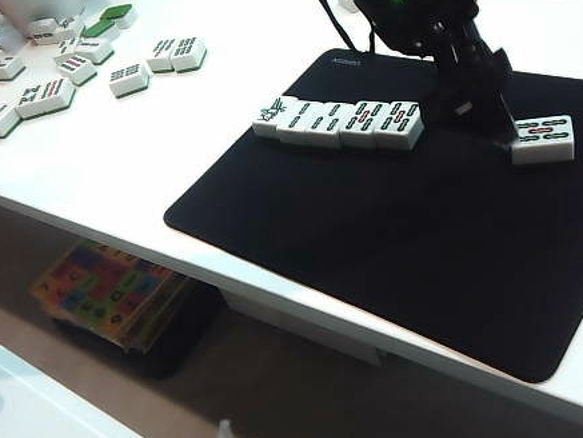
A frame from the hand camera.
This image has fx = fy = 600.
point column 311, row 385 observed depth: 1.27 m.
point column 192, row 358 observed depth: 1.41 m.
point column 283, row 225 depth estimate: 0.52 m.
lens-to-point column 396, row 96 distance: 0.59 m.
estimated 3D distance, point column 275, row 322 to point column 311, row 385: 0.18 m.
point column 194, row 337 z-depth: 1.44 m.
